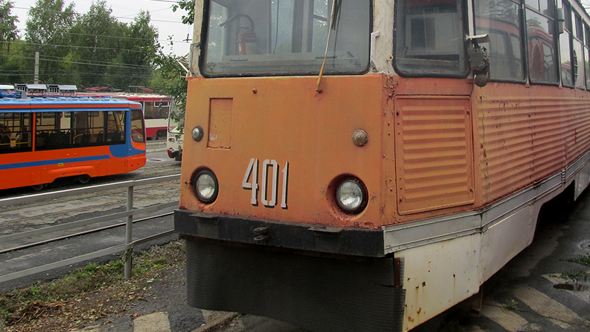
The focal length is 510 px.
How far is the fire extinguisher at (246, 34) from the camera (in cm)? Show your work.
Opposite edges: (242, 13), (249, 55)
Real size ≈ 29.8 cm
Size in the image = √((249 − 242)² + (55 − 13)²) = 43 px
Distance from the camera = focal length × real size ÷ size in the image = 510 × 29.8 ÷ 43 = 353.4 cm
